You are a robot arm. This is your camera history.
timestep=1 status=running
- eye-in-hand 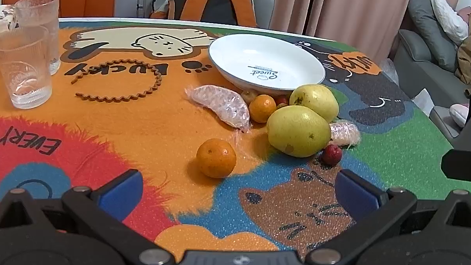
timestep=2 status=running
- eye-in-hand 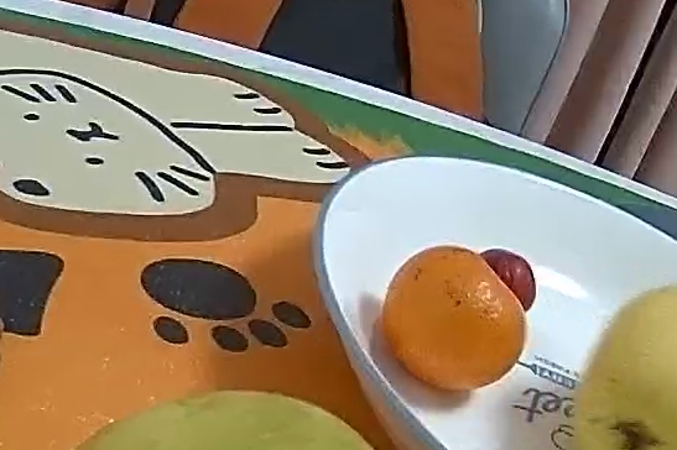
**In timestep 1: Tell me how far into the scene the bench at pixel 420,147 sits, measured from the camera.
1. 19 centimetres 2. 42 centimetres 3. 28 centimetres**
2

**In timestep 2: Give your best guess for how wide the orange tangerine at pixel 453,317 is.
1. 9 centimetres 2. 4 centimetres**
2

